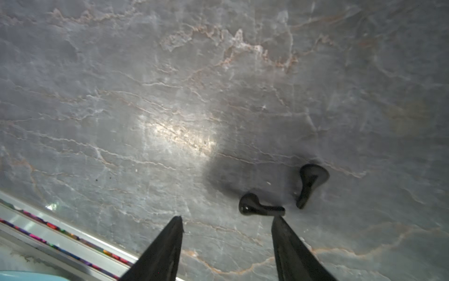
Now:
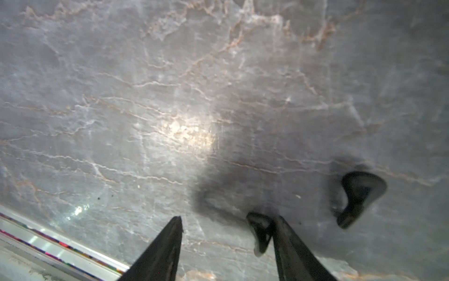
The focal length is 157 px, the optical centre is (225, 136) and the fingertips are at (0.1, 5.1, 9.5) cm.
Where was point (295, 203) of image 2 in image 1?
[266, 188]
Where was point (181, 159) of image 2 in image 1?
[176, 148]
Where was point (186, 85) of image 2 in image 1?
[187, 88]
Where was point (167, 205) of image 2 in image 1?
[160, 188]
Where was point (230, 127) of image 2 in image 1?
[219, 125]
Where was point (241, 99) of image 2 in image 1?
[229, 103]
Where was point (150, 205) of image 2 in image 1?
[145, 188]
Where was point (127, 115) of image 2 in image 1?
[134, 108]
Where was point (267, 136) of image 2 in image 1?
[247, 133]
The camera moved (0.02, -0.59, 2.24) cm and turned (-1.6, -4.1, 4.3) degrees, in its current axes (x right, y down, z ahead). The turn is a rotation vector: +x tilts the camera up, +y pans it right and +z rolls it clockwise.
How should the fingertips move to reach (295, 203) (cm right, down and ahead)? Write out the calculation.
Match in image 1: (266, 188)
Lens distortion: small
Without the rotation = (266, 188) rotated by (1.6, 4.1, -4.3) degrees = (282, 181)
Disparity in y = 181 - 203 = -22 px
Pixels from centre = 181 - 136 = 45 px
Depth = (focal length * move down - pixels from centre * move ahead) / disparity = (157 * (-0.59) - 45 * 2.24) / (-22) = (-92.63 - 100.8) / (-22) = -193.43 / (-22) = 8.8 cm
Right of the camera: about 3.9 cm
Down from the camera: about 3.5 cm
Offset = (right, down, depth) - fingertips = (3.9, 3.5, 8.8) - (0.1, 5.1, 9.5) = (3.8, -1.6, -0.7) cm
Between the fingers? maybe
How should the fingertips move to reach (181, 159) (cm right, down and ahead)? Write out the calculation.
Match in image 1: (176, 148)
Lens distortion: small, but non-square pixels can throw off triangulation
Depth by eye: about 9.7 cm
Right of the camera = (x - centre x) * depth / focal length = (181 - 225) * 9.7 / 157 = -2.7 cm
Down from the camera = (y - centre y) * depth / focal length = (159 - 136) * 9.7 / 157 = 1.4 cm
Offset = (right, down, depth) - fingertips = (-2.7, 1.4, 9.7) - (0.1, 5.1, 9.5) = (-2.8, -3.7, 0.2) cm
Between the fingers? no
